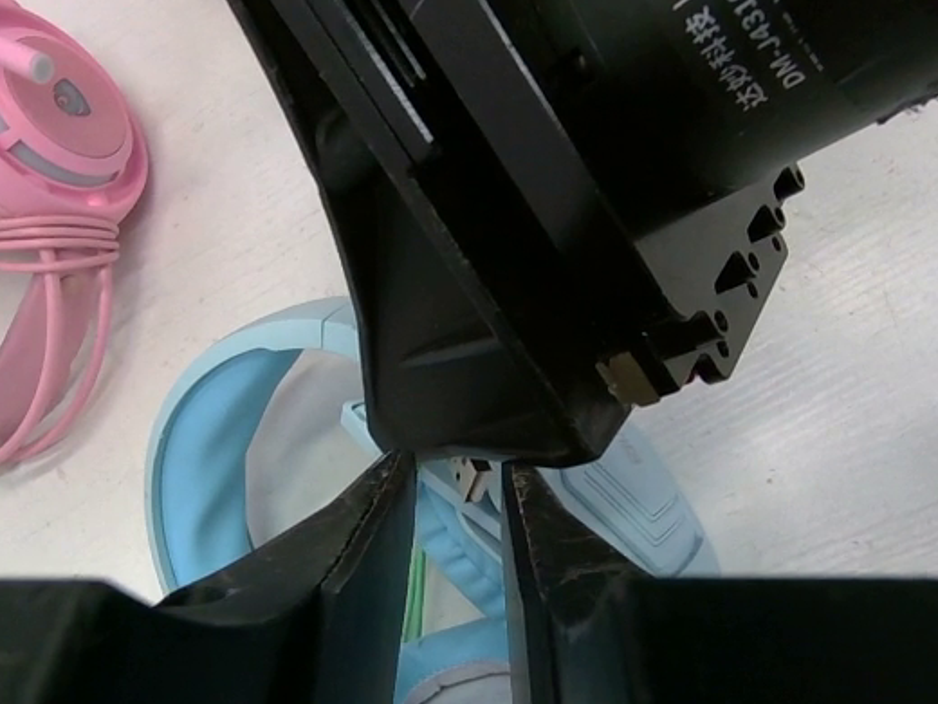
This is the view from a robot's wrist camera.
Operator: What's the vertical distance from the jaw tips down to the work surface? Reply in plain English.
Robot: I'd estimate 14 cm.
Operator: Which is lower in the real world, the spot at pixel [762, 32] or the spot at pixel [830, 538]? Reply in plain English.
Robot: It's the spot at pixel [830, 538].
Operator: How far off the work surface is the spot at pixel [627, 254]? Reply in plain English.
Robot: It's 19 cm up.
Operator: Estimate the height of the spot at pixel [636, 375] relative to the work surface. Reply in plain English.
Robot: It's 18 cm up.
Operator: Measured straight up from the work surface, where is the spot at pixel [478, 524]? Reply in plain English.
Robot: It's 9 cm up.
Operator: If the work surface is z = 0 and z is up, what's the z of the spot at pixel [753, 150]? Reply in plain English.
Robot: It's 19 cm up.
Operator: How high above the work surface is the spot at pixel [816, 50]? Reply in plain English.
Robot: Its height is 20 cm.
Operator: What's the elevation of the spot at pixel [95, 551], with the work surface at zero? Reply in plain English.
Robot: Its height is 0 cm.
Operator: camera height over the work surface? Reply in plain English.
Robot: It's 28 cm up.
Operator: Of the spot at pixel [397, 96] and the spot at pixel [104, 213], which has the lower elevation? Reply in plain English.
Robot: The spot at pixel [104, 213] is lower.
